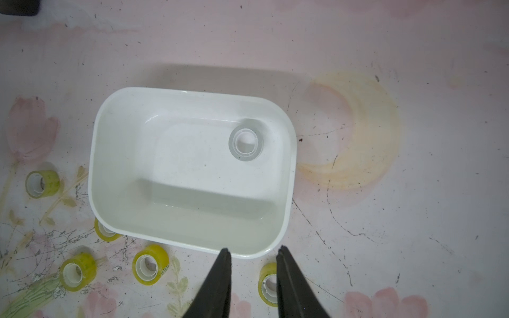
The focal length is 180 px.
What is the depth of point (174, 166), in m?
0.272
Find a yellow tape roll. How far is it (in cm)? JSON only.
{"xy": [151, 262], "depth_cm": 27.9}
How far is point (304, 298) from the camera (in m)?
0.062
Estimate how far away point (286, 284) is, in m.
0.072
